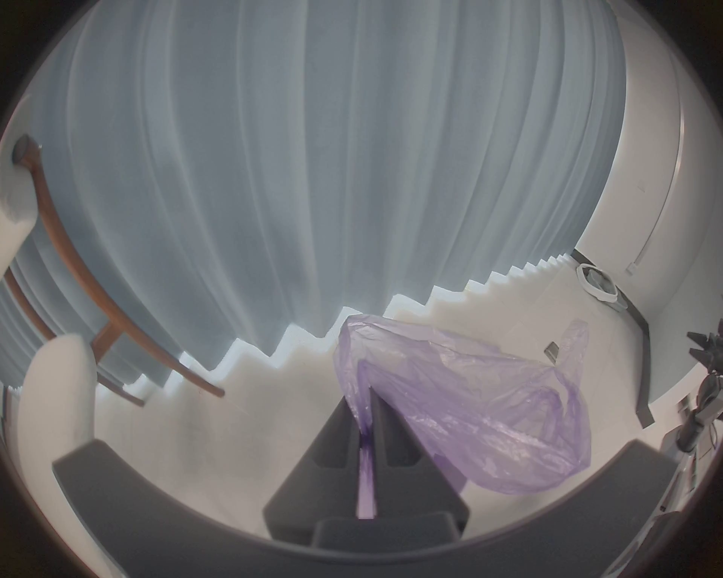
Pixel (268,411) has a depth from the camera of 463 millimeters.
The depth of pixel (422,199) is 512 millimeters.
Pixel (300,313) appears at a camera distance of 564 millimeters.
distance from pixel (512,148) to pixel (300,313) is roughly 812 millimeters
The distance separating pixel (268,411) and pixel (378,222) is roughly 588 millimeters.
